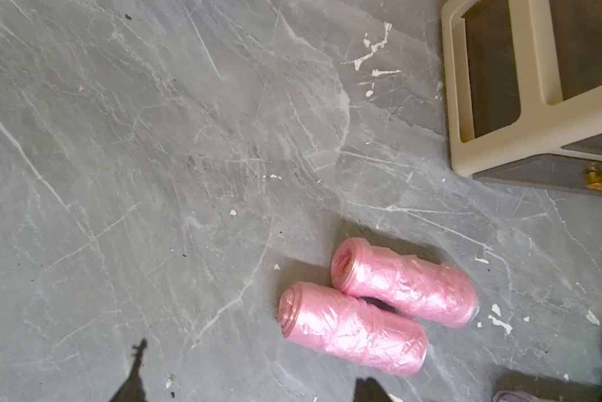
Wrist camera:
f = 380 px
<question>What is the distance between the camera and the pink roll seen at (327, 320) in centimetres?</question>
<answer>approx. 24.8 centimetres</answer>
<question>How long is the pink roll seen at (327, 320) at its longest point in centimetres?</question>
<answer>approx. 10.4 centimetres</answer>
